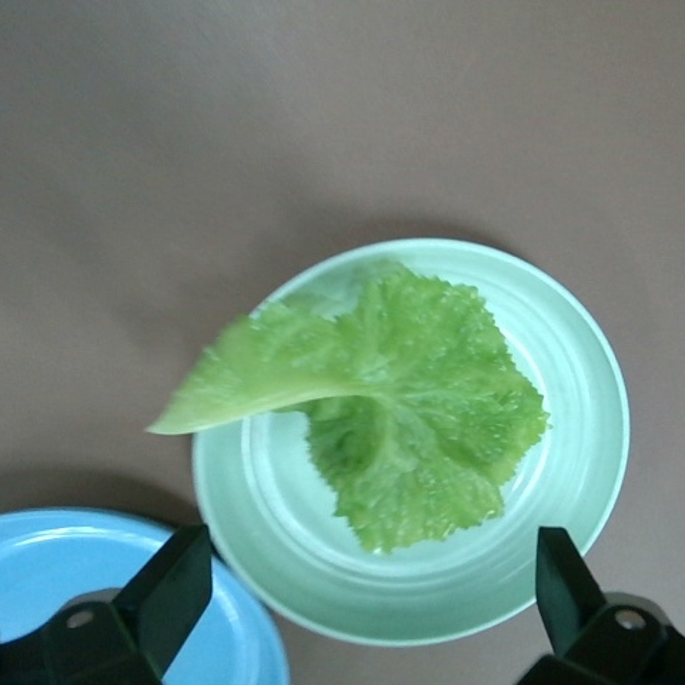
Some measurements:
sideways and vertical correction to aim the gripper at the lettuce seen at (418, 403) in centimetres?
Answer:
Right by 1.5 centimeters, up by 3.0 centimeters
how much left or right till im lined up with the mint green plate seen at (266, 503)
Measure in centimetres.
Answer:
Left by 5.7 centimeters
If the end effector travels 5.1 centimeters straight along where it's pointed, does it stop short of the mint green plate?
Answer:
Yes
